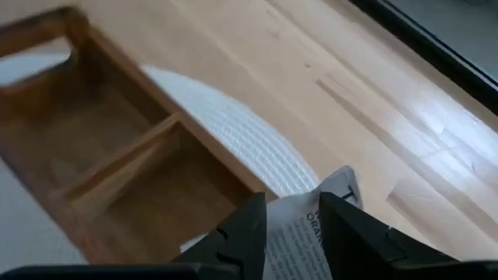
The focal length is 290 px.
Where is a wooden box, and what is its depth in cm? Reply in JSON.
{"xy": [132, 177], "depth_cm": 15.7}
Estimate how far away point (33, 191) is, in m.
0.122
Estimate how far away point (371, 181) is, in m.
0.226
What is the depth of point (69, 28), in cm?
15.4
